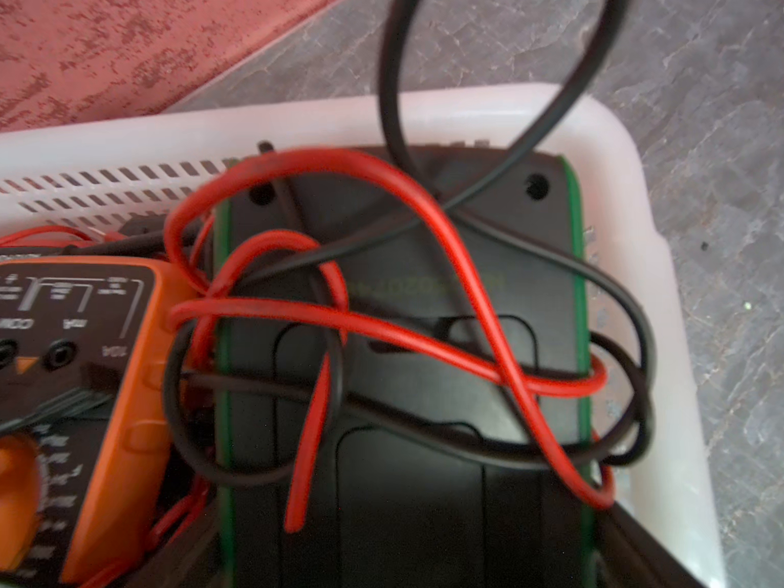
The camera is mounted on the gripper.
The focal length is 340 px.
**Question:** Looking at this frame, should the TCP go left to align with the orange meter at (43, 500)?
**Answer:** yes

